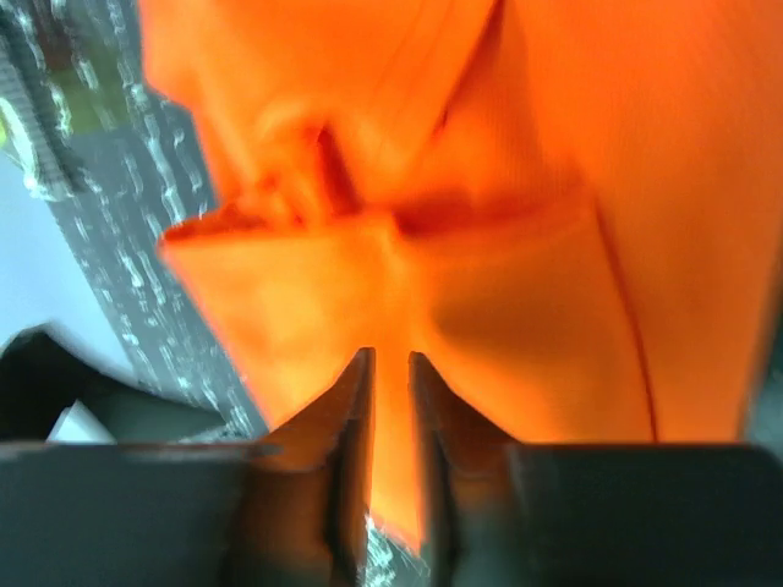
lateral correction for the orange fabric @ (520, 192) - right
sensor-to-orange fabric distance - 0.113 metres
